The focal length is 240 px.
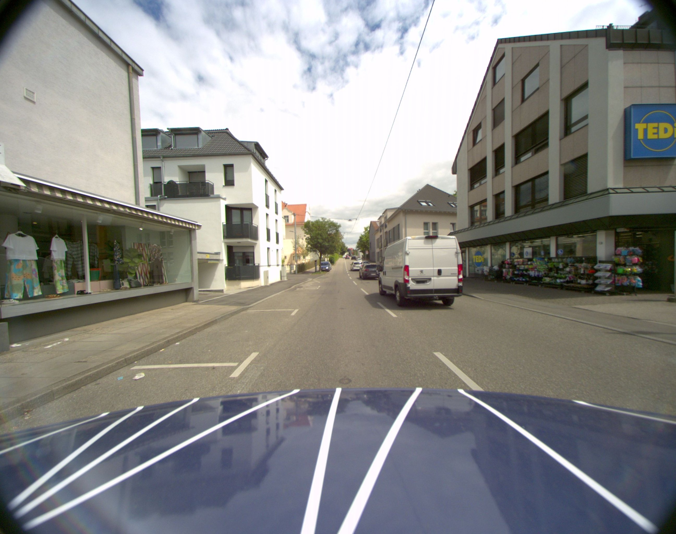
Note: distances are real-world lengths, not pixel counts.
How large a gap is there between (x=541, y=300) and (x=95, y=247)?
16.6m

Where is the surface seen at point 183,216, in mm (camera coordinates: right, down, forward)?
(-10865, -3724, 16552)

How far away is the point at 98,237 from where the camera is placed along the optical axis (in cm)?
796

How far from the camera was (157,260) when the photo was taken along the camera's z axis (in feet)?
28.8

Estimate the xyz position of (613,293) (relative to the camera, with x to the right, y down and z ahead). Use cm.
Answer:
(1048, 93, 909)

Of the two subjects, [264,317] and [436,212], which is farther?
[436,212]

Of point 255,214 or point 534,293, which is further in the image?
point 255,214

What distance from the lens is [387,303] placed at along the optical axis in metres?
10.5

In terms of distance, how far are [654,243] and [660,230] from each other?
4232 mm

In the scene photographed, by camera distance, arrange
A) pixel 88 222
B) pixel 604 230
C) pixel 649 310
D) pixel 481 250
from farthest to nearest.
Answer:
pixel 481 250
pixel 604 230
pixel 649 310
pixel 88 222

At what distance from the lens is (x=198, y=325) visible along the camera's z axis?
22.0 feet

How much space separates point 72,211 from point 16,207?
2.58ft

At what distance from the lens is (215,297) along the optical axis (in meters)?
12.9

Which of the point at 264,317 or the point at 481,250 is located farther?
the point at 481,250

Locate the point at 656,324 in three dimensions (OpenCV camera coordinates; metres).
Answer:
(8.01, 1.39, 6.01)

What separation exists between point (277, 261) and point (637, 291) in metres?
23.1

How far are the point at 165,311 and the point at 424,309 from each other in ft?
31.0

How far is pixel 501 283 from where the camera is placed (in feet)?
50.3

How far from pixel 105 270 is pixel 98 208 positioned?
11.5 ft

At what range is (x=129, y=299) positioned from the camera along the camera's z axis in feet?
22.7

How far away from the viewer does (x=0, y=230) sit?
6.10 m

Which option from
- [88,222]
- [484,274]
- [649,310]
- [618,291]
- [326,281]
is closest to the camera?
[88,222]

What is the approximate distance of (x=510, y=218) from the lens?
13.9m
